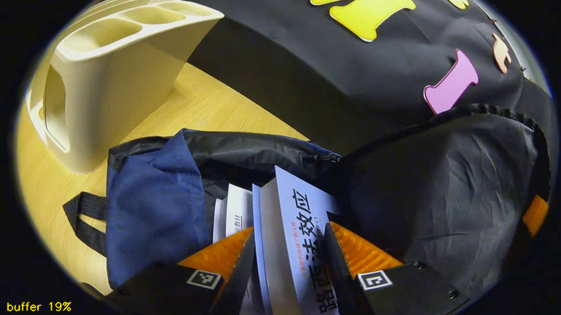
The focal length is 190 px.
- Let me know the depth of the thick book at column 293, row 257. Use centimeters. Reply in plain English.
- Roughly 9.7 cm.
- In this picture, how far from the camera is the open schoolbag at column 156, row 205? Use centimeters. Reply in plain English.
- 11.7 cm from the camera.
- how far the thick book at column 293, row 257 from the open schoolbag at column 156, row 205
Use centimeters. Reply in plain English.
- 11.4 cm or so.
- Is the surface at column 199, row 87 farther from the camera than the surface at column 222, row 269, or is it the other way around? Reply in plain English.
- The surface at column 199, row 87, by depth.
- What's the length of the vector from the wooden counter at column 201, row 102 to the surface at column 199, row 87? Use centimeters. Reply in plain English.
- They're about 6.3 cm apart.
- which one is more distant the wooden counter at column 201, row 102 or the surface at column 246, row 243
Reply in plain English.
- It would be the wooden counter at column 201, row 102.
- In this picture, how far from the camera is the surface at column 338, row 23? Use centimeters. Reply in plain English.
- Close to 29.7 cm.
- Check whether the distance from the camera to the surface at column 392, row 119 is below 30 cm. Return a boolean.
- false
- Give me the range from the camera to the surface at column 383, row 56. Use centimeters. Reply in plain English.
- It's about 33.5 cm away.
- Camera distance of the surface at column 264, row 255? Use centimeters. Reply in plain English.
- That's 11.3 cm.
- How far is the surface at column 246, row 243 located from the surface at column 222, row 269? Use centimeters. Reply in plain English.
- They're about 3.4 cm apart.
